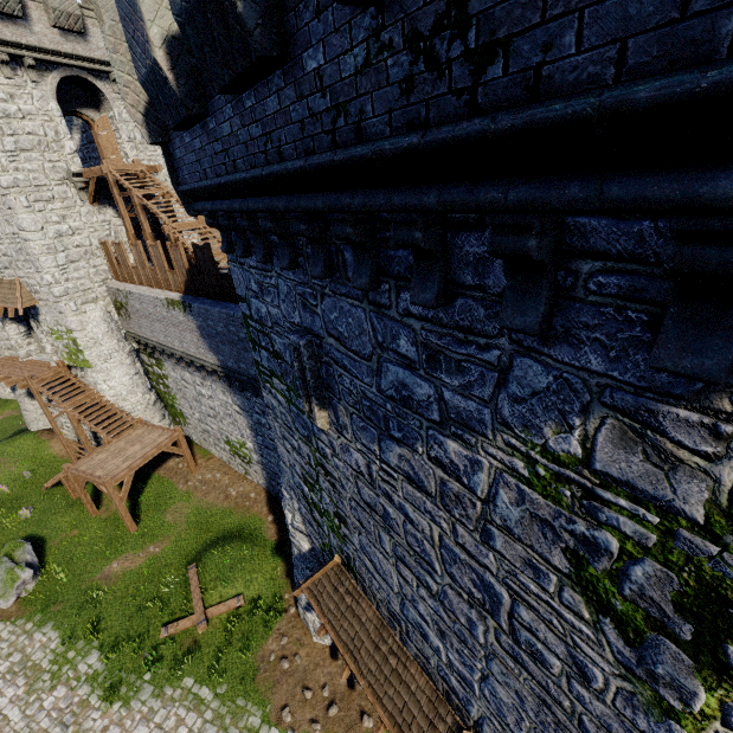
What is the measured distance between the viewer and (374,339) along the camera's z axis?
4.73 metres

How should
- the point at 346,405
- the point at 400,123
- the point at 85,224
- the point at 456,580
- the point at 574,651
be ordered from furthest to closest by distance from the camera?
the point at 85,224, the point at 346,405, the point at 456,580, the point at 574,651, the point at 400,123

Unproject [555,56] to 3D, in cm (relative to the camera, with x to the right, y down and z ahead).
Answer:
(87, -142, 174)

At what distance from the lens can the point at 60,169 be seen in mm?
18246

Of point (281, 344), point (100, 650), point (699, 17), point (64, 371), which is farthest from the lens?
point (64, 371)

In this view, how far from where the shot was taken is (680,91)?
4.61 feet

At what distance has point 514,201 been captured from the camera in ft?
7.24

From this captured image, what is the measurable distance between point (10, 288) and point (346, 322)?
23676 mm

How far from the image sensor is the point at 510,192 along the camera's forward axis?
2208 millimetres

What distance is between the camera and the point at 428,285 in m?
3.41

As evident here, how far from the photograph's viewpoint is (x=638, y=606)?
2.97m

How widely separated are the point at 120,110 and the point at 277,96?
23702 millimetres

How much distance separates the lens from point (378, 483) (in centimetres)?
614

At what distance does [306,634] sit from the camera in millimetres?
13483

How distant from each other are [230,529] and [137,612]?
437cm

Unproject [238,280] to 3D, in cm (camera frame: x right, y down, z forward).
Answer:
(-287, -194, 848)

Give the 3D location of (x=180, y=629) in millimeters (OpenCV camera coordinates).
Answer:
(-6797, 9611, 13877)

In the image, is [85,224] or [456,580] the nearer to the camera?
[456,580]

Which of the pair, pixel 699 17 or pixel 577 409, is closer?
pixel 699 17

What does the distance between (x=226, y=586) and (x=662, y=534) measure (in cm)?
1638

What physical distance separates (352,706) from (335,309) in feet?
41.7

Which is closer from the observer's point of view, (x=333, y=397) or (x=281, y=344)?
(x=333, y=397)

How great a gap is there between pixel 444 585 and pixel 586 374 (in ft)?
13.8
